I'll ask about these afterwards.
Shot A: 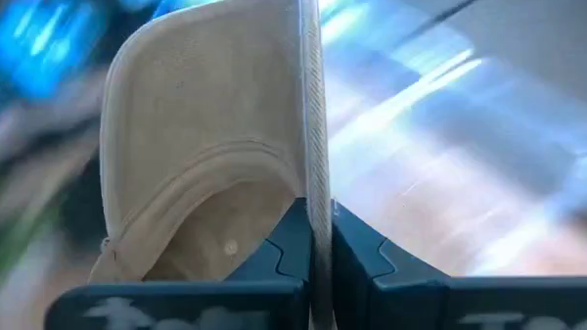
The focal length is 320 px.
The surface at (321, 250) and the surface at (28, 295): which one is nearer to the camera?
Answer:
surface at (321, 250)
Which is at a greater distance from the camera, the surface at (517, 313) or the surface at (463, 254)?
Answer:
surface at (463, 254)
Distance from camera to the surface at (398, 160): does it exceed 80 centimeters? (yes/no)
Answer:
no
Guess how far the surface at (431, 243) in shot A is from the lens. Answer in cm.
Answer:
39.9
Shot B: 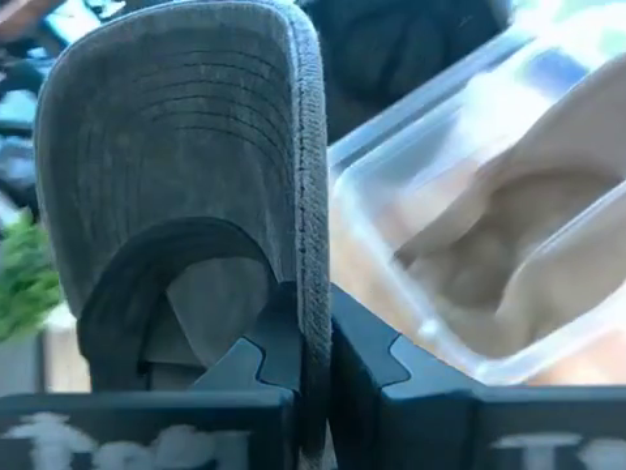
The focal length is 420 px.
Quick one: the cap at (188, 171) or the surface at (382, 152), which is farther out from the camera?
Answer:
surface at (382, 152)
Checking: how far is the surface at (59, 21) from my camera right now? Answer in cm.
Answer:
148.2
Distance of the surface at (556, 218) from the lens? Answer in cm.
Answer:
36.5
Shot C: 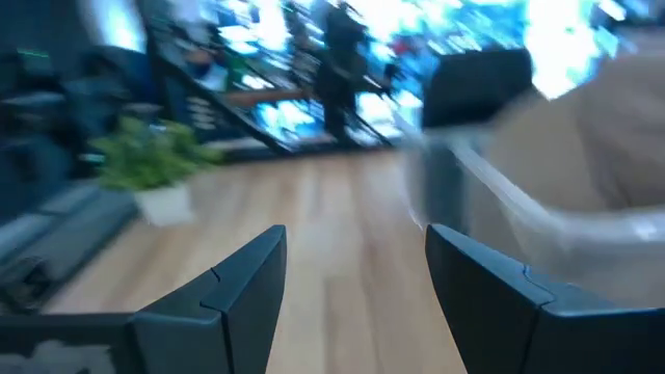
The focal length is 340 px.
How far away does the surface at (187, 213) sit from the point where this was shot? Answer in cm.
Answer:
54.4
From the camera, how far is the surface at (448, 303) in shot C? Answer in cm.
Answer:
9.0
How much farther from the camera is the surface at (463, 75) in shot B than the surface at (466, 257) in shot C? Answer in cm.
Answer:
26.9
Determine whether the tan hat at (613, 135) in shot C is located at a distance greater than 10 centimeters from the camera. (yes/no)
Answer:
yes
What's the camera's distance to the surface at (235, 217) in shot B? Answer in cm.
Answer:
16.2
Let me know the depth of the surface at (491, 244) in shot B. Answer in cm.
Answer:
39.9
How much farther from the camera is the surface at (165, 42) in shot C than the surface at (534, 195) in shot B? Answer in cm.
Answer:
28.9
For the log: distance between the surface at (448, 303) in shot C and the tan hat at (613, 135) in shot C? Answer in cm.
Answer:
25.3
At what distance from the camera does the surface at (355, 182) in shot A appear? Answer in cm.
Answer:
43.4
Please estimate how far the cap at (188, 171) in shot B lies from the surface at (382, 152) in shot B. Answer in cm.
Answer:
21.5
